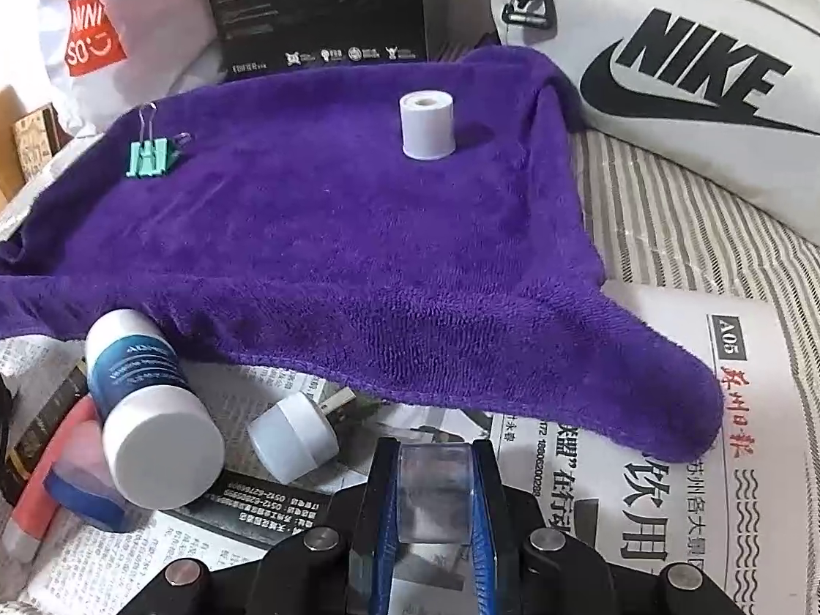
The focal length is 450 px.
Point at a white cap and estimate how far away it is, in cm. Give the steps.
Position in the image: (293, 439)
Opposite edges: (272, 407), (312, 470)
Size in pixels = sqrt((312 - 272)**2 + (470 - 407)**2) = 75 px
Actual size ~ 2.2 cm
Depth = focal length * actual size / size in pixels = 450 * 2.2 / 75 = 13.2 cm
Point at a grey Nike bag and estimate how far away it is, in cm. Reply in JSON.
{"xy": [732, 36], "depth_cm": 15.5}
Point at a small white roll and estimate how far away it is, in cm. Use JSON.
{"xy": [427, 112], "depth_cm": 21.5}
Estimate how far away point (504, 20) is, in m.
0.226
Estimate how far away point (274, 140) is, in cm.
26.6
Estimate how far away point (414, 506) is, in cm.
11.3
